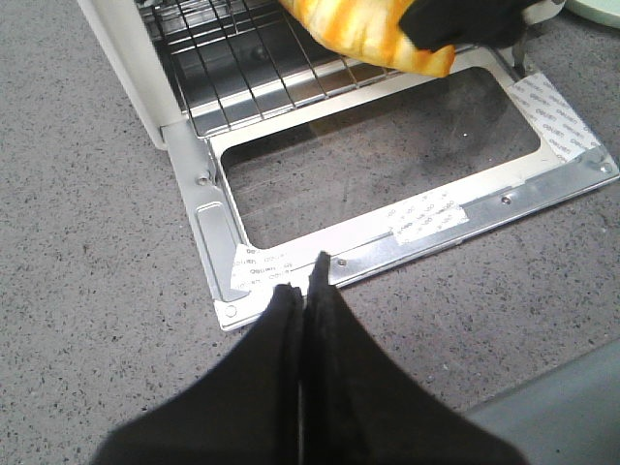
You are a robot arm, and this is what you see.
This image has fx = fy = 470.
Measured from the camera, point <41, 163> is 39.6cm away.
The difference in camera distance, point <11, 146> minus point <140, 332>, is 8.6cm.
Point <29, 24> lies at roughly 48.6cm from the camera.
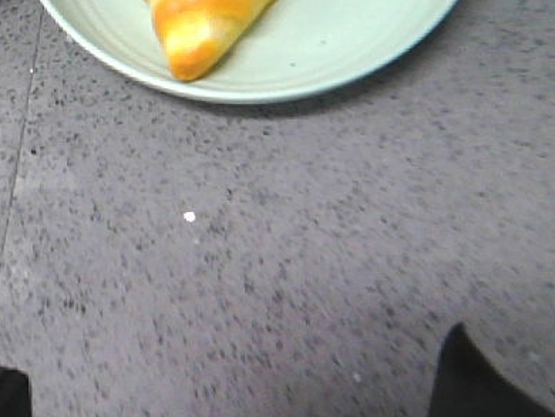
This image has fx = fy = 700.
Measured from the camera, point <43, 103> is 29.1cm away.
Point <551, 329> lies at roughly 26.5cm from the camera.
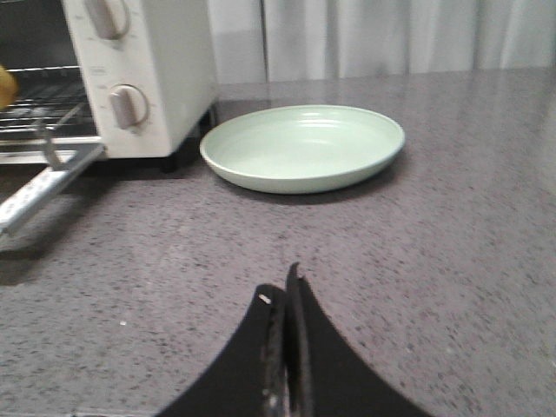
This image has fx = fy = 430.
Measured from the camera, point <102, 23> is 33.5cm away.
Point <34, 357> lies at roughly 23.4cm from the camera.
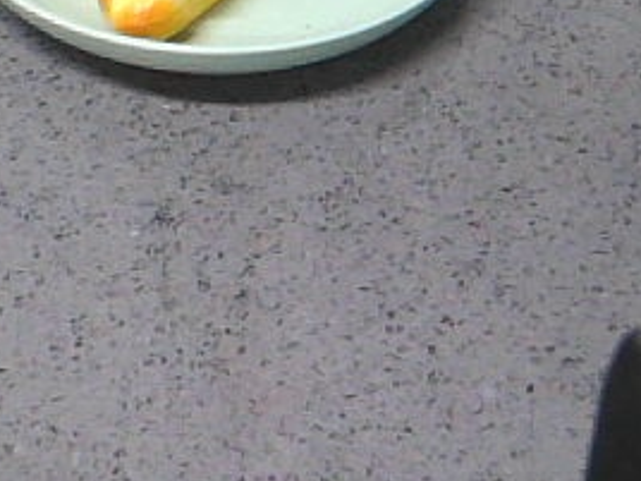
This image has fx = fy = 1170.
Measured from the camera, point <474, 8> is 41.3cm away.
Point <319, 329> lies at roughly 32.5cm from the camera.
